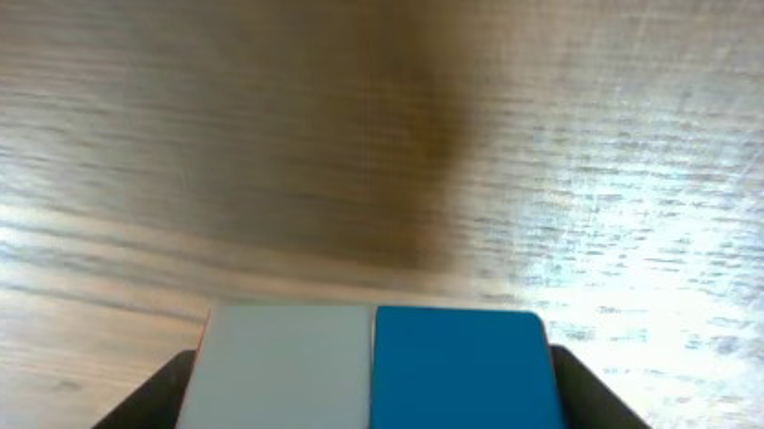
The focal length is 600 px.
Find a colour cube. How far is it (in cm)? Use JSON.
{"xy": [339, 393], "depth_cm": 7.6}
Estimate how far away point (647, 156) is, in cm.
11.5
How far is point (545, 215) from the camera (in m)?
0.124
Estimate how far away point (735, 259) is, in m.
0.122
